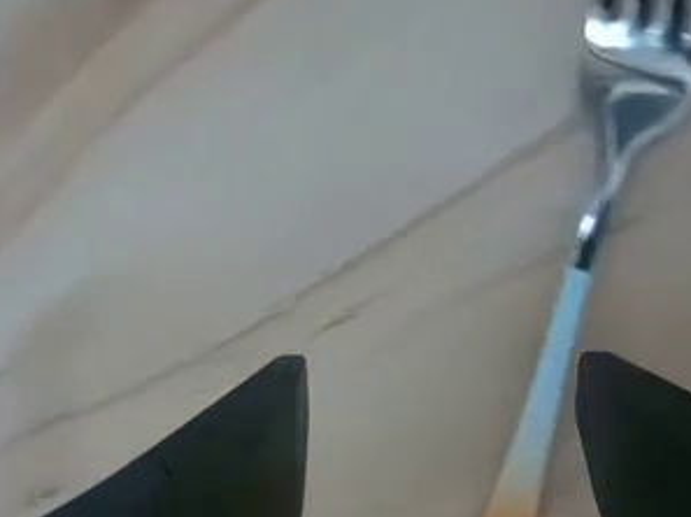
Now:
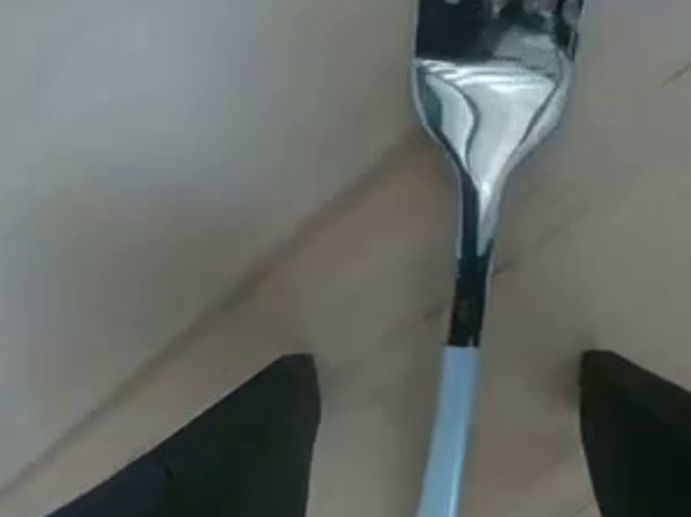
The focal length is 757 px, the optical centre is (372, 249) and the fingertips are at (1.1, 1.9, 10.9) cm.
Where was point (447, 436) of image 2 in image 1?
[557, 341]
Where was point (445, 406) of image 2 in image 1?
[559, 318]
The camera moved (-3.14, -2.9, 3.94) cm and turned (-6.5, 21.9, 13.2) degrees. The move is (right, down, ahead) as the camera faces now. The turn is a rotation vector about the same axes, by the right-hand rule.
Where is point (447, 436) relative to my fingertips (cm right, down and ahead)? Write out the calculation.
Same point in image 1: (557, 341)
Lens distortion: small
Without the rotation = (557, 341) rotated by (6.5, -21.9, -13.2) degrees = (271, 243)
Parallax in y = 243 − 436 = -193 px
Pixels from centre = 243 − 249 = -6 px
Depth = (focal length × move down − pixels from centre × move ahead) / parallax = (757 × (-2.9) − (-6) × 3.94) / (-193) = (-2195.3 − (-23.64)) / (-193) = -2171.66 / (-193) = 11.3 cm
Right of the camera = (x − centre x) × depth / focal length = (447 − 372) × 11.3 / 757 = 1.1 cm
Down from the camera = (y − centre y) × depth / focal length = (436 − 249) × 11.3 / 757 = 2.8 cm
Offset = (right, down, depth) − fingertips = (1.1, 2.8, 11.3) − (1.1, 1.9, 10.9) = (0.0, 0.9, 0.4) cm
Is that point where the fingertips would close? maybe
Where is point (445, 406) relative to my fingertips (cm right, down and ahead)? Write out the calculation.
Same point in image 1: (559, 318)
Lens distortion: small
Without the rotation = (559, 318) rotated by (6.5, -21.9, -13.2) degrees = (268, 221)
Parallax in y = 221 − 406 = -185 px
Pixels from centre = 221 − 249 = -28 px
Depth = (focal length × move down − pixels from centre × move ahead) / parallax = (757 × (-2.9) − (-28) × 3.94) / (-185) = (-2195.3 − (-110.32)) / (-185) = -2084.98 / (-185) = 11.3 cm
Right of the camera = (x − centre x) × depth / focal length = (445 − 372) × 11.3 / 757 = 1.1 cm
Down from the camera = (y − centre y) × depth / focal length = (406 − 249) × 11.3 / 757 = 2.3 cm
Offset = (right, down, depth) − fingertips = (1.1, 2.3, 11.3) − (1.1, 1.9, 10.9) = (0.0, 0.4, 0.4) cm
Is that point where the fingertips would close? yes
